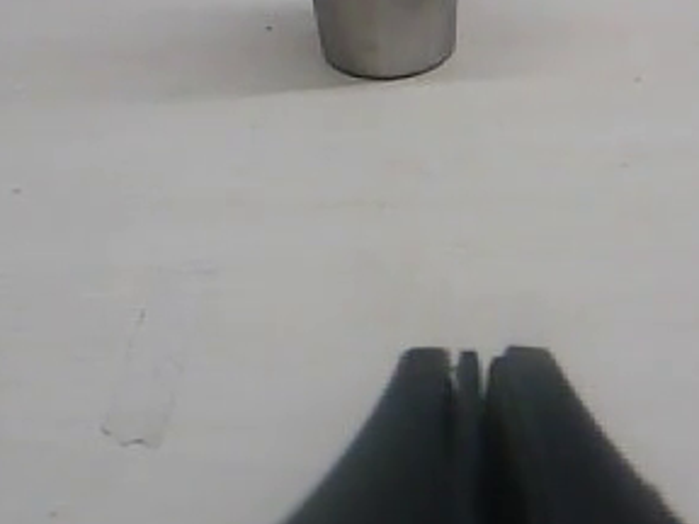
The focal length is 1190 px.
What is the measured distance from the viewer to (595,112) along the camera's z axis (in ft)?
1.61

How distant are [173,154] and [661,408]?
0.755 ft

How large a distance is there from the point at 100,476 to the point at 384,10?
0.776ft

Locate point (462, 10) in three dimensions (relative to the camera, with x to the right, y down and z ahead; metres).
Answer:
(0.054, -0.122, 0.572)

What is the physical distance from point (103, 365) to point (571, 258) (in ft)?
0.52

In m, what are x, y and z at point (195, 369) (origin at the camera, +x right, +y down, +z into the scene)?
(-0.048, 0.034, 0.389)

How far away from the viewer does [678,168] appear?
45.3cm

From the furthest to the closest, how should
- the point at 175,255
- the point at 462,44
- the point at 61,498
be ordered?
the point at 462,44
the point at 175,255
the point at 61,498

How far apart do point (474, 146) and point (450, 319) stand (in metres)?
0.10

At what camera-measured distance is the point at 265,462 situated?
35.5 centimetres

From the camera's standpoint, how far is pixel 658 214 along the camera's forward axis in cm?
43.1

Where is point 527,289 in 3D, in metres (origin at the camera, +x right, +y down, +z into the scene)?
(0.060, 0.010, 0.403)

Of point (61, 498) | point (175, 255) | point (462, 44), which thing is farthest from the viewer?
point (462, 44)

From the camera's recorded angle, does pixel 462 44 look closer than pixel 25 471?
No

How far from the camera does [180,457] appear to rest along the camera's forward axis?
1.182 feet

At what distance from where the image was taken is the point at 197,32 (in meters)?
0.57

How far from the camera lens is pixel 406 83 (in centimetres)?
52.0

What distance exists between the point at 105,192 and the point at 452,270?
0.472 feet

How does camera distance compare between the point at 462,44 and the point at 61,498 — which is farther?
the point at 462,44

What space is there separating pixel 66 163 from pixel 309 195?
0.10 meters

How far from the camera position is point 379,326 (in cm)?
39.6

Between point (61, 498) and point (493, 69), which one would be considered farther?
point (493, 69)

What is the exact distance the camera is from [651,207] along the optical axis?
43.4 centimetres
